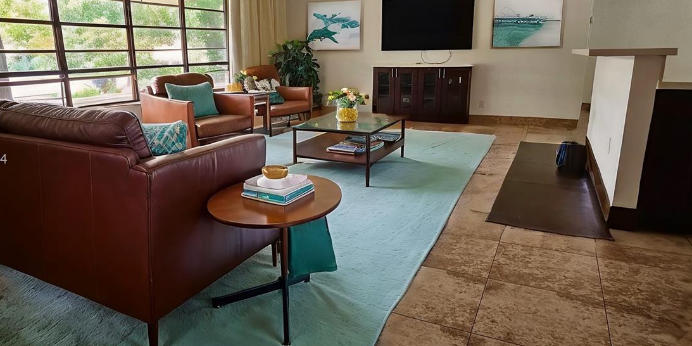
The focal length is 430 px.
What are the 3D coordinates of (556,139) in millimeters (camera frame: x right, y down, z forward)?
(2492, -407, 5422)

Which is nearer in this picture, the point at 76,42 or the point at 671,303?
the point at 671,303

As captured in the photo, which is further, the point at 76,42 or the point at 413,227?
the point at 76,42

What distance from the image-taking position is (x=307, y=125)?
13.0 feet

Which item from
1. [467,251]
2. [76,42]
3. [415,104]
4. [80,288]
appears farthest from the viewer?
[415,104]

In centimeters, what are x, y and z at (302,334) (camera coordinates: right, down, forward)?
(-18, 63, 171)

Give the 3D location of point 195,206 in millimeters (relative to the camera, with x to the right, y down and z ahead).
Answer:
(-574, 127, 1613)

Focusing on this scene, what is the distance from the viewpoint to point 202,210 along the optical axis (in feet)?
5.41

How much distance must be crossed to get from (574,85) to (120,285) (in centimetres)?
627

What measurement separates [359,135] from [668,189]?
7.74ft

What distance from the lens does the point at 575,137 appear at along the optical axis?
560 centimetres

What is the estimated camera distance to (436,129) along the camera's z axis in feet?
20.0

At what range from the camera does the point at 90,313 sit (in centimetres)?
179

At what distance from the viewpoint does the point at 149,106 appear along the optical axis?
4.42 meters

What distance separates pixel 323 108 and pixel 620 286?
241 inches

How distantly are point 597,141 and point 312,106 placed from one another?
4.06 m

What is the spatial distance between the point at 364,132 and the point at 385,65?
3636mm

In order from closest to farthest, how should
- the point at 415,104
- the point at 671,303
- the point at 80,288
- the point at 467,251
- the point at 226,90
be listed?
the point at 80,288 < the point at 671,303 < the point at 467,251 < the point at 226,90 < the point at 415,104

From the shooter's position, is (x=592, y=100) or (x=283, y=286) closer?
(x=283, y=286)

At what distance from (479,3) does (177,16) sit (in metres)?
4.25

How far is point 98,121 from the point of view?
147 centimetres

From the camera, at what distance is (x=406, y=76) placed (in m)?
6.68

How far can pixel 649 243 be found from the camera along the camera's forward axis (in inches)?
105
